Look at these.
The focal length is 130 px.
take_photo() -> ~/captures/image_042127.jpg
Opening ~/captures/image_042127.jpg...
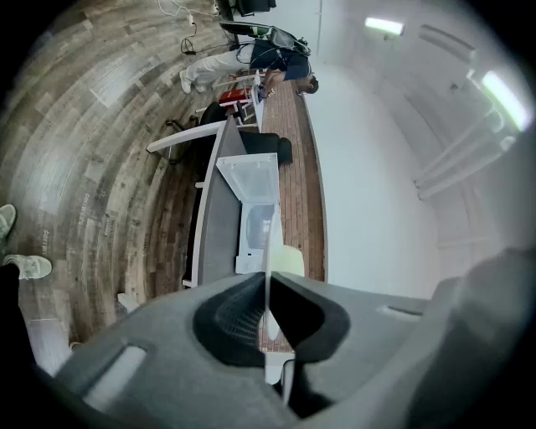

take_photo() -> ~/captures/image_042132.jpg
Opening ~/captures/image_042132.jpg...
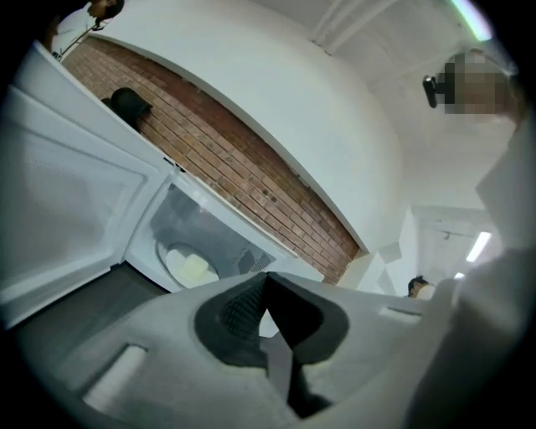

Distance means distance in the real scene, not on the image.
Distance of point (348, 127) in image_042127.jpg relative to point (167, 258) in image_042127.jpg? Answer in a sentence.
distance from point (167, 258) in image_042127.jpg to point (348, 127) in image_042127.jpg is roughly 2.63 meters

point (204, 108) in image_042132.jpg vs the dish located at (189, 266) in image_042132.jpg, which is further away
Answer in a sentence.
Of point (204, 108) in image_042132.jpg and the dish located at (189, 266) in image_042132.jpg, the one sitting further away is point (204, 108) in image_042132.jpg.

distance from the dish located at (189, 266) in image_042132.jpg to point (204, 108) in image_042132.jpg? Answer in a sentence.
The distance of the dish located at (189, 266) in image_042132.jpg from point (204, 108) in image_042132.jpg is about 0.87 meters.

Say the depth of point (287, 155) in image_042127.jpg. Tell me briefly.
Point (287, 155) in image_042127.jpg is at a depth of 1.33 meters.

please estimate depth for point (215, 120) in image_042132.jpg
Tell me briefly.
Point (215, 120) in image_042132.jpg is at a depth of 0.63 meters.

